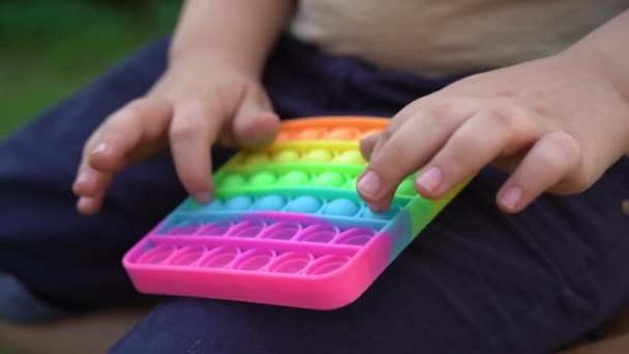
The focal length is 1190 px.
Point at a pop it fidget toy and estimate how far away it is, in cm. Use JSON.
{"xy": [285, 226], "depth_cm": 59.3}
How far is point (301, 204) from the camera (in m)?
0.600
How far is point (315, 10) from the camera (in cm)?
73.0
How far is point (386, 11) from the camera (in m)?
0.689
